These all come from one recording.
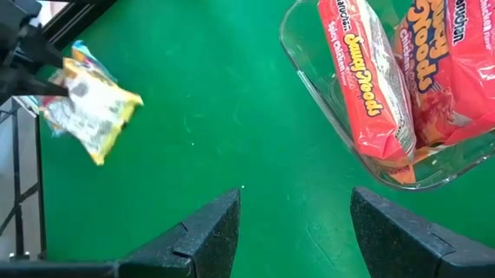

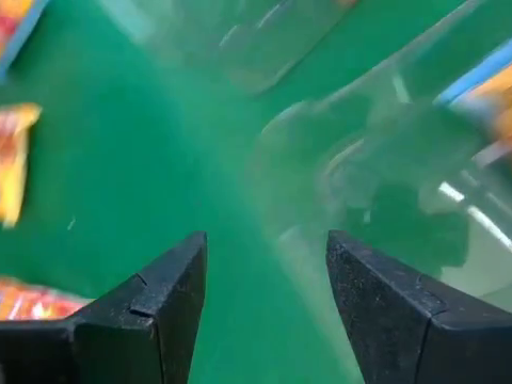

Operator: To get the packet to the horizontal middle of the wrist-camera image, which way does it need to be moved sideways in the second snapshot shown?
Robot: right
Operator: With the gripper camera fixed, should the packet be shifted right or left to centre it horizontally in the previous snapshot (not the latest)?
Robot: left
